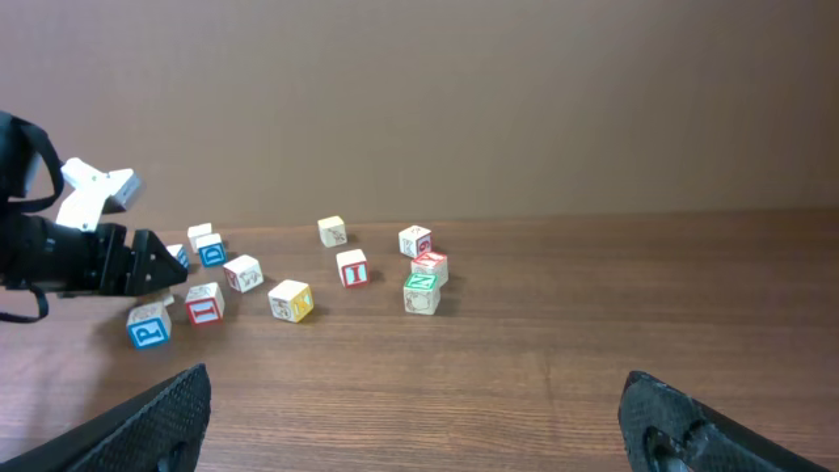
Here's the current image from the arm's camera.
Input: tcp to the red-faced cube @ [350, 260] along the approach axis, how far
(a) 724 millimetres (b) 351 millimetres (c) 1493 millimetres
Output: (b) 351 millimetres
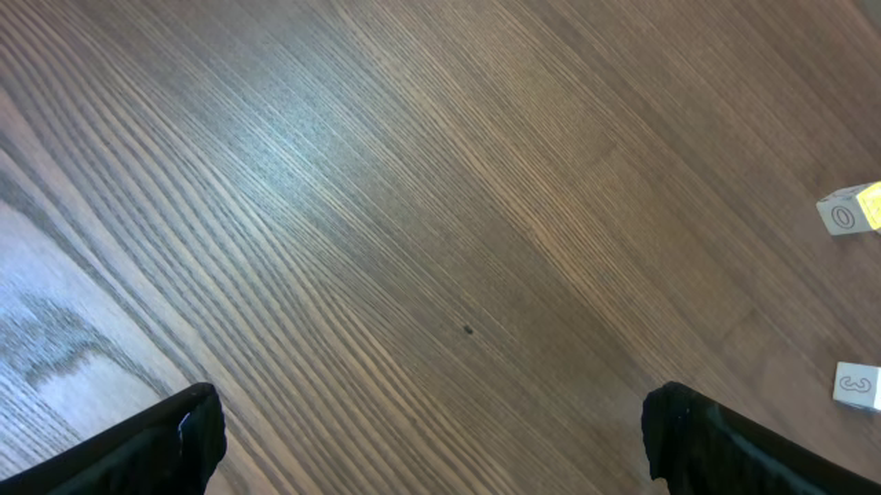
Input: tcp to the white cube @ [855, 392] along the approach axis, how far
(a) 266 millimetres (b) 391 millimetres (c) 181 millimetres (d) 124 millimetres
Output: (c) 181 millimetres
